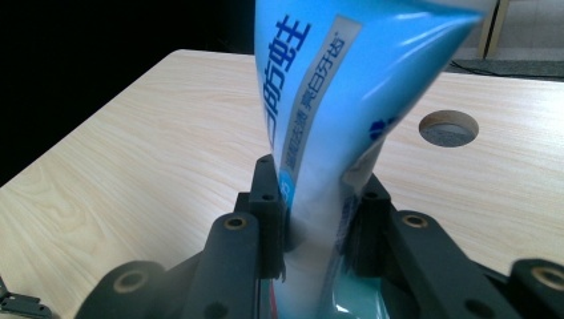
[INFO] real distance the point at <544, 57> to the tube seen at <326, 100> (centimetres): 153.7
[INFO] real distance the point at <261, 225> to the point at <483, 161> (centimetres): 23.7
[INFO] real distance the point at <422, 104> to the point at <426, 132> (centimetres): 3.6
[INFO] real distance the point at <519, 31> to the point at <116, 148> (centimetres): 149.6
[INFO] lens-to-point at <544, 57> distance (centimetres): 113.3
